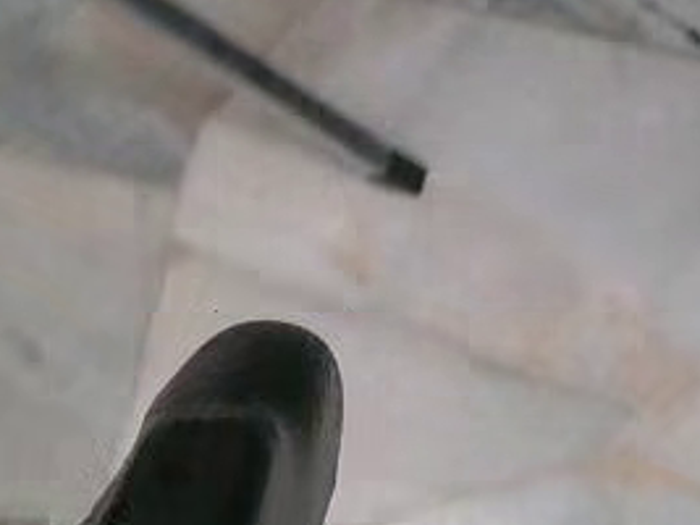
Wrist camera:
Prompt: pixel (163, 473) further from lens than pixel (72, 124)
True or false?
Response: false

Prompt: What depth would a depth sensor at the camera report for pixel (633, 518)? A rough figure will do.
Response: 65 centimetres

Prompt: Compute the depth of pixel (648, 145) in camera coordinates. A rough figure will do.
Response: 73 centimetres

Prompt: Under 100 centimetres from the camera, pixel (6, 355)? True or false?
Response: true

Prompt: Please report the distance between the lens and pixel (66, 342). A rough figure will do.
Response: 78 centimetres

